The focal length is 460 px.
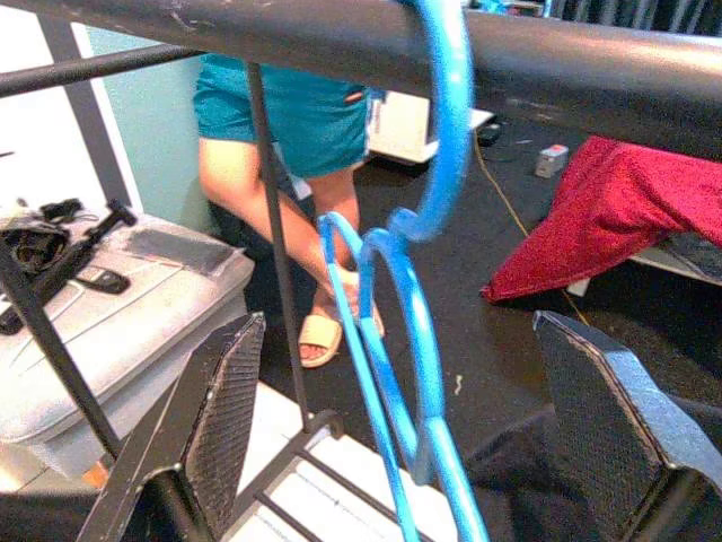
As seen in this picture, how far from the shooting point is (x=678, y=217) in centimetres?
96.0

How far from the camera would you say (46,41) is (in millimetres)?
966

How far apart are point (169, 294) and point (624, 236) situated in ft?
3.258

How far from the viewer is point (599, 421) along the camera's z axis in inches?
3.20

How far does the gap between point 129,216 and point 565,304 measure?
1195mm

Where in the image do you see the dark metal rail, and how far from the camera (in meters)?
[282,40], 0.126 meters

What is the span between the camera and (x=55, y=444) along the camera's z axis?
0.743 m

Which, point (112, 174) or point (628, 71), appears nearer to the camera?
point (628, 71)

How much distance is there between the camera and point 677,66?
0.277ft

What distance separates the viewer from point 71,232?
3.298 feet

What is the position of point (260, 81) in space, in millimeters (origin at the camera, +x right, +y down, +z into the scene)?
(-115, -209, 519)

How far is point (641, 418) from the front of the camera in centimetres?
7.1

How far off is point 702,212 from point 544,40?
1084 millimetres

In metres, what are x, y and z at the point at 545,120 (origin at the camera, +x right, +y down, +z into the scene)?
(0.041, -0.032, 0.101)

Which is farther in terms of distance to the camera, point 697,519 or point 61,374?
point 61,374

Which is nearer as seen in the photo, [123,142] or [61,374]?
[61,374]

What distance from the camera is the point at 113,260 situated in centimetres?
95.9

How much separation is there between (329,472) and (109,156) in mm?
953
